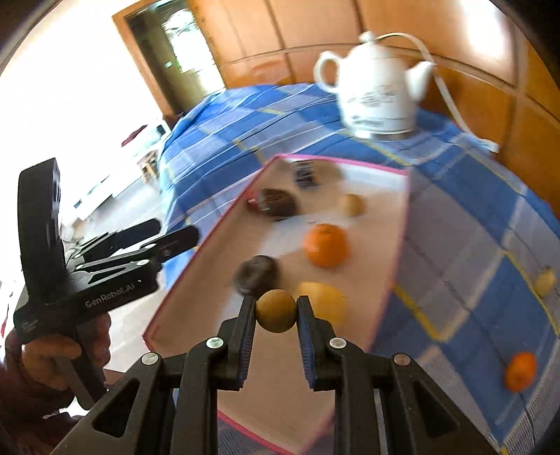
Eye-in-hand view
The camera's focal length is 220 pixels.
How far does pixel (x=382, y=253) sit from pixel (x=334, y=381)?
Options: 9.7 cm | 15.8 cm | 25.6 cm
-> 15.8 cm
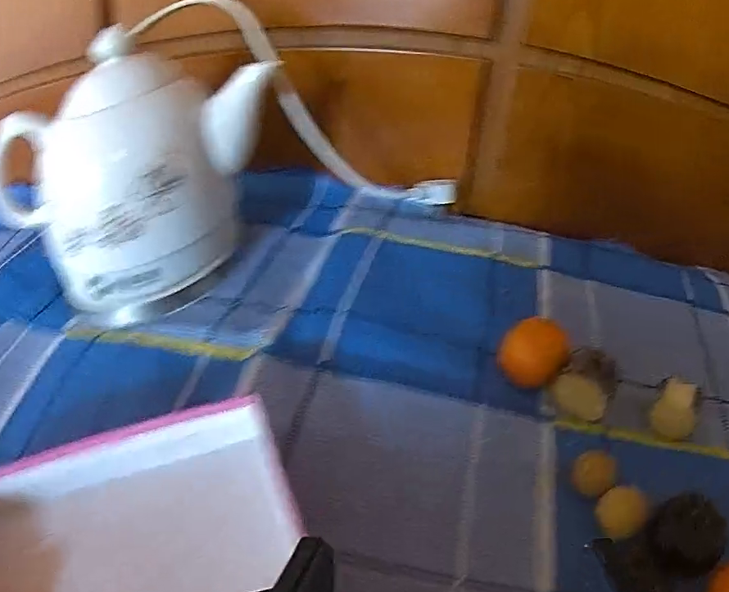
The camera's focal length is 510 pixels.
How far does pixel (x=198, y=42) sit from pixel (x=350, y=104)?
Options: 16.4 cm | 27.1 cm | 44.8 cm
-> 16.4 cm
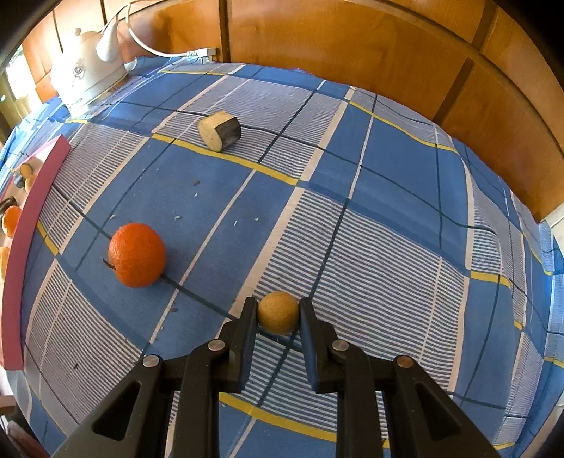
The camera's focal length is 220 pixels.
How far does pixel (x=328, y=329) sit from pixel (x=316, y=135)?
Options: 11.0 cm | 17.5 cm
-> 17.5 cm
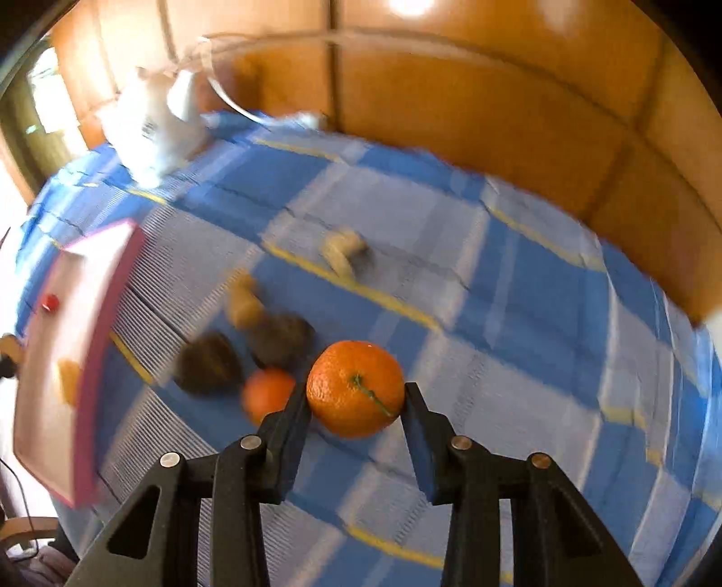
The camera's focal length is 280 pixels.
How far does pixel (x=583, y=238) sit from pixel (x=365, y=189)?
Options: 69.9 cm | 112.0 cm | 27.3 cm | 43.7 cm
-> 27.3 cm
